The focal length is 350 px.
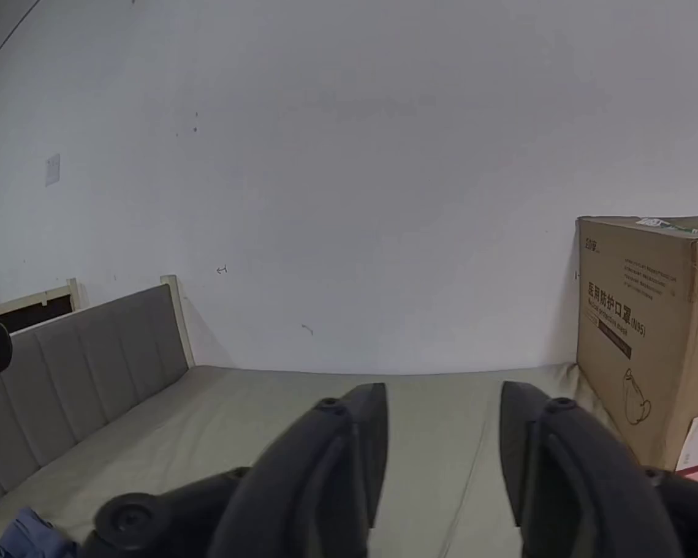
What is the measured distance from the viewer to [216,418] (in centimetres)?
99.7

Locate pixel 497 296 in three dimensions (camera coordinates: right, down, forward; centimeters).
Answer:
(46.4, 6.2, 102.9)

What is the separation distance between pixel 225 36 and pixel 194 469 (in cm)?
144.4

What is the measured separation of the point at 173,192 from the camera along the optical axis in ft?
4.315

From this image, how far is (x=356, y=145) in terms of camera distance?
1063mm

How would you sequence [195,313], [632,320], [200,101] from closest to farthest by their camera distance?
[632,320] < [200,101] < [195,313]

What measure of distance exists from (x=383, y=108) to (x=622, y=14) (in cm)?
92.0

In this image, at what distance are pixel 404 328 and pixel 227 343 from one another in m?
0.720

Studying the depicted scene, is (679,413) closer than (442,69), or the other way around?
(679,413)

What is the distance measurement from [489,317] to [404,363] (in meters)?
0.330

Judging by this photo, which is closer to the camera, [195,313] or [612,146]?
[612,146]

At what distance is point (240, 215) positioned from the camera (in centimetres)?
123.6

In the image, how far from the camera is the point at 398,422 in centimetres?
88.0

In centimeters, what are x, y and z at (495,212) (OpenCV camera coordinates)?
(44.2, -20.1, 97.9)

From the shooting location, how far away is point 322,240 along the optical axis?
1.160 meters

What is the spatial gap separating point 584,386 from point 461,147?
0.827 m

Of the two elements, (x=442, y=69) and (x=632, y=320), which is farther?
(x=442, y=69)

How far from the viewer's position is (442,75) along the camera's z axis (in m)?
0.935

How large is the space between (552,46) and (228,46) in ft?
3.903

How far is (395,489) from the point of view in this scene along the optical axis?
0.642m

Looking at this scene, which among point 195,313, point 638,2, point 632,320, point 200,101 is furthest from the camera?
point 195,313

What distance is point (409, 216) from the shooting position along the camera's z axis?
106.1 centimetres

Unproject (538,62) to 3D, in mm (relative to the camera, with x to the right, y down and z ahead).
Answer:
(561, -683, 829)
